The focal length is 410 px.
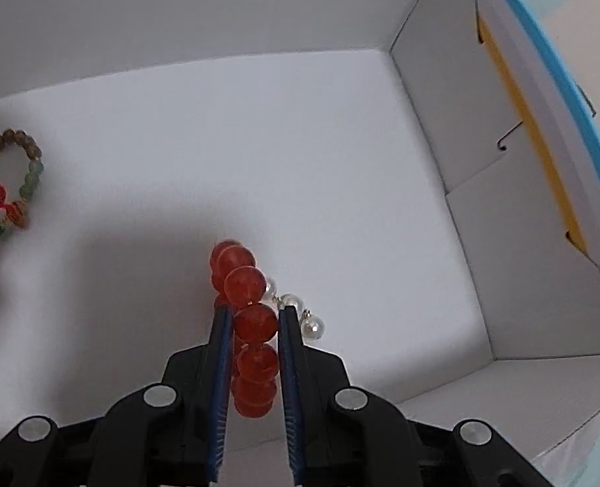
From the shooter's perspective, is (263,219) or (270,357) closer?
(270,357)

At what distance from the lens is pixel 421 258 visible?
0.229m

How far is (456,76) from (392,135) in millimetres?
58

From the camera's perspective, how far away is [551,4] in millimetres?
368

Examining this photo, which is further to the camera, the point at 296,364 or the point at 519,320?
the point at 519,320

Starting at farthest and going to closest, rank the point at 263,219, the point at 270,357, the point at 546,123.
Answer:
the point at 263,219, the point at 546,123, the point at 270,357

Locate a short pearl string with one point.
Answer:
(301,312)

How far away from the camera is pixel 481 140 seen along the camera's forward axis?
0.201 m

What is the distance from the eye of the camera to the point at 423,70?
0.235m

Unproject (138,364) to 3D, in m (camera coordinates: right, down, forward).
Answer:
(-0.077, 0.060, 0.181)

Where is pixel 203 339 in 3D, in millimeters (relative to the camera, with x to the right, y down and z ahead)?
(-46, 47, 191)

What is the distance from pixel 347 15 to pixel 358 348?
0.645 feet

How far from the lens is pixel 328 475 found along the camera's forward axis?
0.208 feet

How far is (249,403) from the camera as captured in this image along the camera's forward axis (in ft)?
0.379

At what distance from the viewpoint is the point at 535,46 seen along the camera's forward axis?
14.6 cm

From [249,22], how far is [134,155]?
0.338ft

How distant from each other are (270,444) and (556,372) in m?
0.139

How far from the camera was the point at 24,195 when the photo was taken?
0.590ft

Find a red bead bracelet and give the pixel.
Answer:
(248,312)
